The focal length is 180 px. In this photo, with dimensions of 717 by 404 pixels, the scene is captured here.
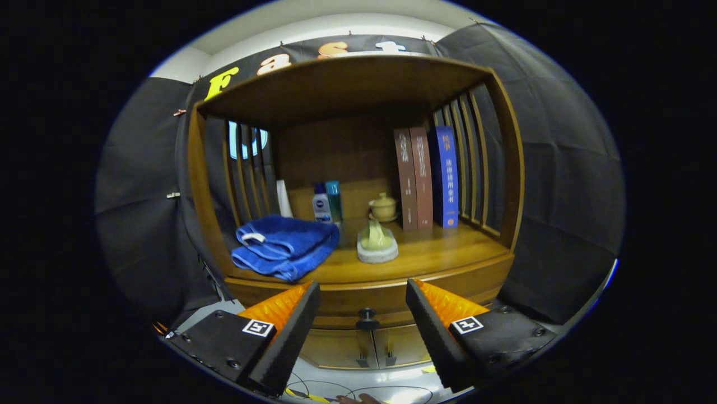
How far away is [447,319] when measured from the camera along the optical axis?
0.248ft

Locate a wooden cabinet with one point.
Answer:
(504,168)

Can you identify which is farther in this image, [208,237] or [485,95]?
[485,95]

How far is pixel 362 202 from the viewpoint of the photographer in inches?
22.45

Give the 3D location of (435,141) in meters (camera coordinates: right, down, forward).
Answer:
(0.161, -0.172, 0.359)

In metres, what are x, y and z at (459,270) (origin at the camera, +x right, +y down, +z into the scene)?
(0.144, 0.104, 0.232)

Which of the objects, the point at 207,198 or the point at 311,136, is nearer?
the point at 207,198

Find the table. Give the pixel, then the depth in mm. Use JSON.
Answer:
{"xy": [442, 247], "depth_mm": 312}

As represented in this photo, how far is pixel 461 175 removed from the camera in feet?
1.29

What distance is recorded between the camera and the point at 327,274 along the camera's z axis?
0.893 ft

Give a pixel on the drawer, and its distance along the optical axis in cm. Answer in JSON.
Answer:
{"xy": [364, 300], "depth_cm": 24.0}

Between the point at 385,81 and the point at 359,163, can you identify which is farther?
the point at 359,163

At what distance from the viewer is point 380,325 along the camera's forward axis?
24.7cm

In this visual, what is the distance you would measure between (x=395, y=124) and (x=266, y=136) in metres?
0.41

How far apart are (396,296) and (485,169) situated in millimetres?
312

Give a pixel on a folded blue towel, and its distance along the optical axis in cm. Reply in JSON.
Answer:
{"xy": [283, 244], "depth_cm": 27.7}

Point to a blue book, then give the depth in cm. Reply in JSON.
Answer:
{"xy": [446, 174], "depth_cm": 36.7}

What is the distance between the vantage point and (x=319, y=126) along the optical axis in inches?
19.90

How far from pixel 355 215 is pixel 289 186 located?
0.787 ft

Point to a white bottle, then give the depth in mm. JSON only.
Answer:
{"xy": [321, 205], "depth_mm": 518}

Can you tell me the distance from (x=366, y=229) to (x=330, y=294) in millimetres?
173

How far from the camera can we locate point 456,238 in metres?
0.34

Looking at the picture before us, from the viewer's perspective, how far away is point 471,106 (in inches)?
10.67
